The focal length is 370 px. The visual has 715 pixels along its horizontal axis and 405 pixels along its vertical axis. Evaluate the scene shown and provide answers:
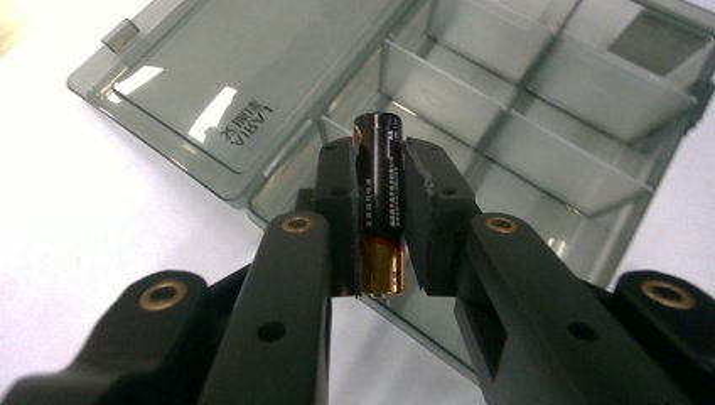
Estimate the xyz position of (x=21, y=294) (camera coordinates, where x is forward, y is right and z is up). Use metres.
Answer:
(0.174, -0.161, -0.044)

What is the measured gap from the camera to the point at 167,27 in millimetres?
217

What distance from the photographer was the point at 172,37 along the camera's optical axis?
8.51 inches

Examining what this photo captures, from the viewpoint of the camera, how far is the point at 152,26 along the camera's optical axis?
21.6 centimetres

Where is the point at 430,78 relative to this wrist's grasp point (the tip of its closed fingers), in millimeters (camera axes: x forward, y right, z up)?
(61, 29, 53)

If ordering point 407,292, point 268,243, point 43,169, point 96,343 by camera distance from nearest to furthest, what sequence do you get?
point 96,343 < point 268,243 < point 407,292 < point 43,169

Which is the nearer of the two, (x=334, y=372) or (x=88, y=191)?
(x=334, y=372)

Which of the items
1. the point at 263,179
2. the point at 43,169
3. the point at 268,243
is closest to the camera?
the point at 268,243

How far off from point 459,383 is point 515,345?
11.5cm

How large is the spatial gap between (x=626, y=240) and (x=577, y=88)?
0.259ft

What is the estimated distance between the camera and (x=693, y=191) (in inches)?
7.36

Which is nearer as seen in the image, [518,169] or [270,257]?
[270,257]

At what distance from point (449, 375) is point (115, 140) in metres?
0.210

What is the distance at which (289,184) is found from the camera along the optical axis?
18.8 centimetres

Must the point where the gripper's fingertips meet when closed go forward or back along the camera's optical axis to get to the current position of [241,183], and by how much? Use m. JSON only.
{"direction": "forward", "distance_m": 0.064}

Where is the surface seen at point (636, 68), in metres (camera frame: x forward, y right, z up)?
(0.201, 0.155, 0.075)

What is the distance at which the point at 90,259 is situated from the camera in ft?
0.588

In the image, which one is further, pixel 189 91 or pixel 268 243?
pixel 189 91

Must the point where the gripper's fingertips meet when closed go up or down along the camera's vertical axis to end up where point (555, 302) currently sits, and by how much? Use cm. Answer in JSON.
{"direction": "down", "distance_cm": 2.1}

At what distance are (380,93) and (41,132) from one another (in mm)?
190

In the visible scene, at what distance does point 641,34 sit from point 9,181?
34.1cm

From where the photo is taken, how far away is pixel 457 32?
20.4 cm

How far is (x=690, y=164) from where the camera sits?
0.192m

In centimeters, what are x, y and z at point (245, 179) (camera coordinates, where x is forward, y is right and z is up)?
(17.2, -5.3, 1.1)

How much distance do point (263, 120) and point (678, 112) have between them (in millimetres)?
191

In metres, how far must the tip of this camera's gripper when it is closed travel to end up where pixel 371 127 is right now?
0.020

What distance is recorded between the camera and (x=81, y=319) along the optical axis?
0.170 meters
